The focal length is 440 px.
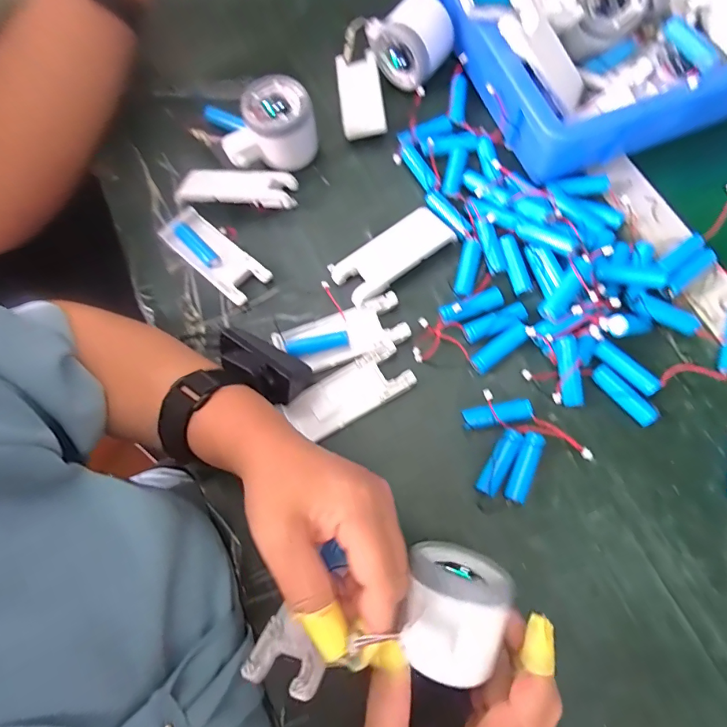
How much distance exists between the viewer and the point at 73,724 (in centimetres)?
18.3

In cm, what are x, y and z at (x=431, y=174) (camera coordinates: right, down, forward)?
(6.2, -16.9, 39.6)

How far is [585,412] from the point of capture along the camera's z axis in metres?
0.338

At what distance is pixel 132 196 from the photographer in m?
0.421

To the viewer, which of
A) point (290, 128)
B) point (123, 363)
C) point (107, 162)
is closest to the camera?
point (123, 363)

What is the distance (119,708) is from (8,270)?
439 mm

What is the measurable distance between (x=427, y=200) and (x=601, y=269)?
152mm

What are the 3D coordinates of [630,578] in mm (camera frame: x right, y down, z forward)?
(179, 144, 296)

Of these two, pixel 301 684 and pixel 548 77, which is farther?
pixel 548 77

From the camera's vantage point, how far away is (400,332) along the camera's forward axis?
355 mm

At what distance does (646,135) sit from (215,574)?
1.516 feet

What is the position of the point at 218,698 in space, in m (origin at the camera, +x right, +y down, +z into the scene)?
(-0.079, 0.182, 0.239)

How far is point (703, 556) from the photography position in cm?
29.9

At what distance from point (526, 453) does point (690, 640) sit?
151 mm

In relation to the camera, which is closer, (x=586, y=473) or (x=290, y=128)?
(x=586, y=473)

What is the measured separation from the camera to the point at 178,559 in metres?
0.269

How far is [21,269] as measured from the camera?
0.456 m

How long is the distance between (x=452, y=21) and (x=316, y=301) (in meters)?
0.299

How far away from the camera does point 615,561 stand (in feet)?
0.982

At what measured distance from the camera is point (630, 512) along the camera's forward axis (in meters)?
0.310

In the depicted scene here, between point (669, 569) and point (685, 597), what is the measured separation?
18 millimetres

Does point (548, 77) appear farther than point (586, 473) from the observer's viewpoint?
Yes

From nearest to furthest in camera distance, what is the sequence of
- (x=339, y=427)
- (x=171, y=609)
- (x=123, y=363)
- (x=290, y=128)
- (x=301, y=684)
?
(x=301, y=684), (x=171, y=609), (x=123, y=363), (x=339, y=427), (x=290, y=128)
